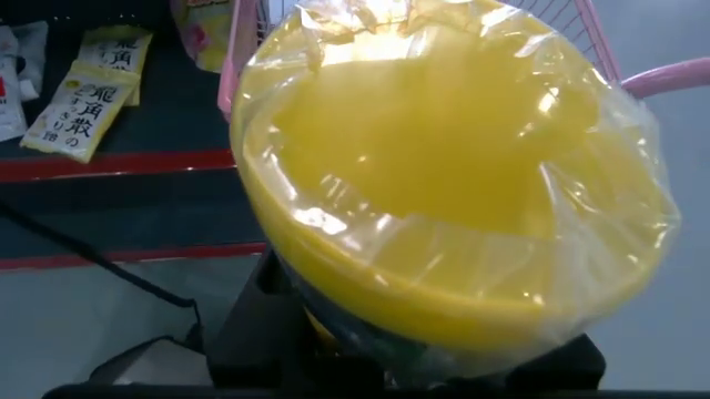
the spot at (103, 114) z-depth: 63.9 cm
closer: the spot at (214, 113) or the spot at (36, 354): the spot at (214, 113)
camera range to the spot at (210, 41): 65.8 cm
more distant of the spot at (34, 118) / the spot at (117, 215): the spot at (117, 215)
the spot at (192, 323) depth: 100.5 cm
